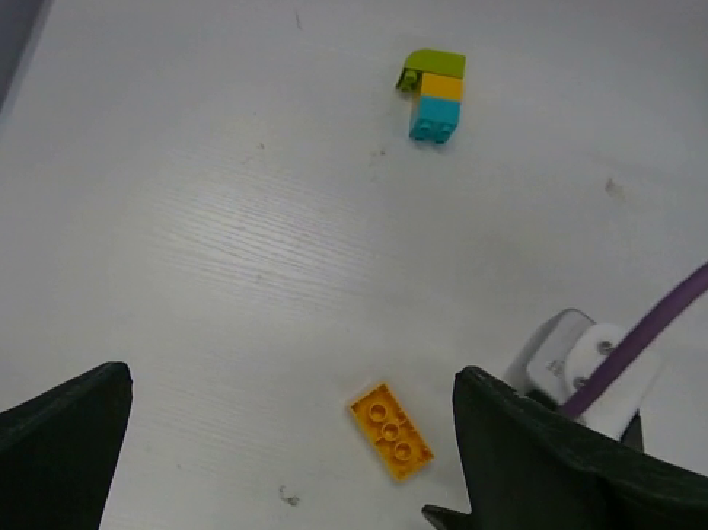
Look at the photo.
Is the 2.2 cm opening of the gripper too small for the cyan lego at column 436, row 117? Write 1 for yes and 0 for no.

1

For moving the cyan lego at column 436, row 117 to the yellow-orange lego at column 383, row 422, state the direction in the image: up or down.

down

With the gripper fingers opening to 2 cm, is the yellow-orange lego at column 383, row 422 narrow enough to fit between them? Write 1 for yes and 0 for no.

0

